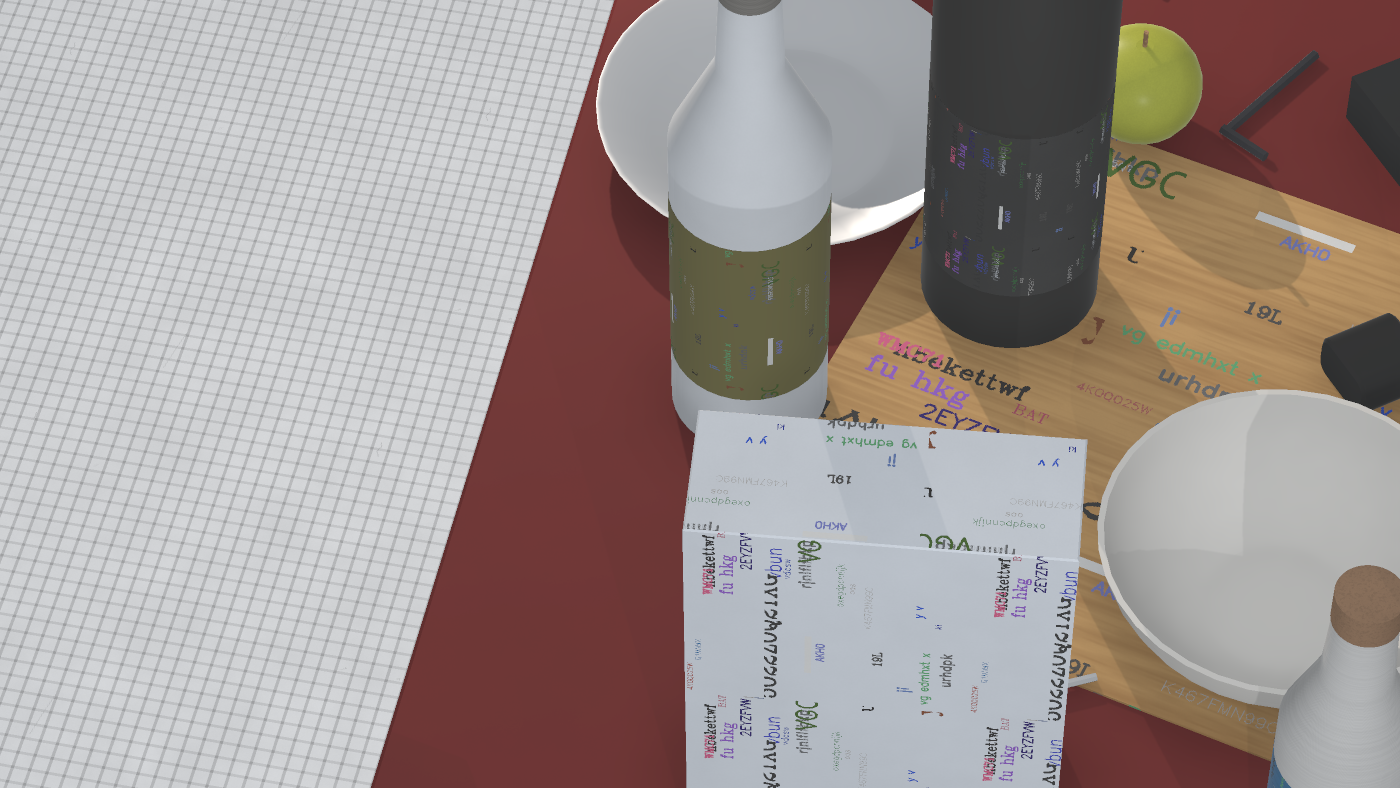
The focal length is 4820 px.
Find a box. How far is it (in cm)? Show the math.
Pixel: (877, 604)
Edges: (684, 598), (1072, 627)
Span in pixels = sqrt((1072 - 684)^2 + (627 - 598)^2) = 389 px
Physical span: about 16.6 cm
Depth = focal length * physical span / span in pixels = 4820 * 16.6 / 389 = 205.7 cm
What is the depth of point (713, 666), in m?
2.097
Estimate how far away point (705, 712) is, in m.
2.126
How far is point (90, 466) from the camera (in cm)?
342.5
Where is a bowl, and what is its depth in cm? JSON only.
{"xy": [1249, 532], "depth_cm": 229.3}
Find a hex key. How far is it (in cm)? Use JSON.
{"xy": [1259, 104], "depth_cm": 246.6}
